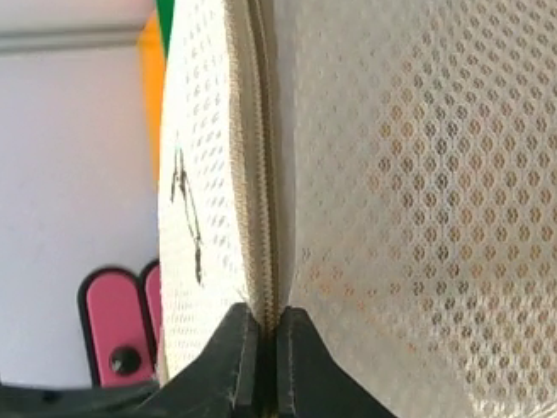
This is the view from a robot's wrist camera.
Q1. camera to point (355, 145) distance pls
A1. Roughly 14.3 cm from the viewpoint.

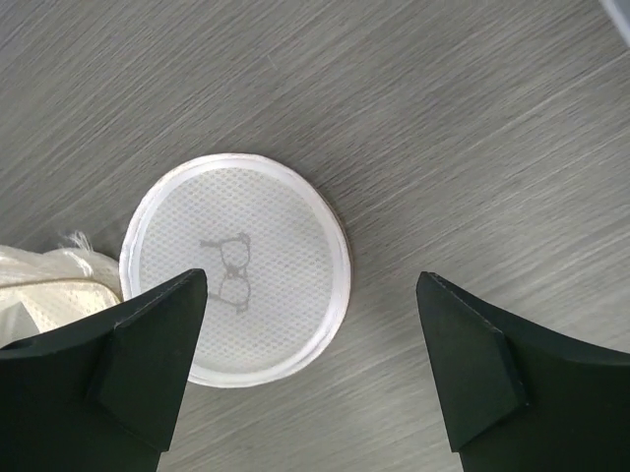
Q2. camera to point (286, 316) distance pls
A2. Roughly 26.9 cm from the viewpoint.

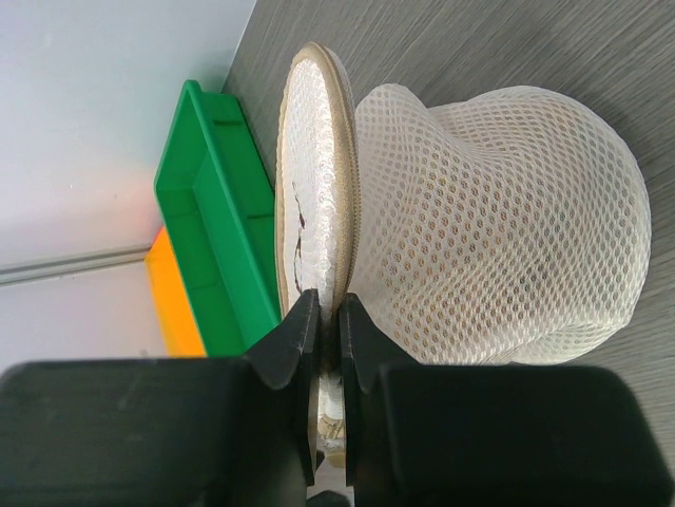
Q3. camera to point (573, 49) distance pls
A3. Roughly 21.6 cm from the viewpoint.

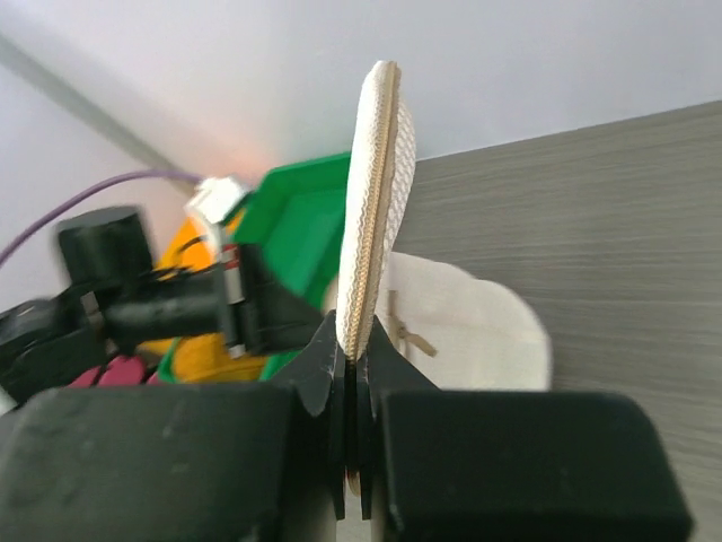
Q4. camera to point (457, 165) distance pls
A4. Roughly 54.7 cm from the viewpoint.

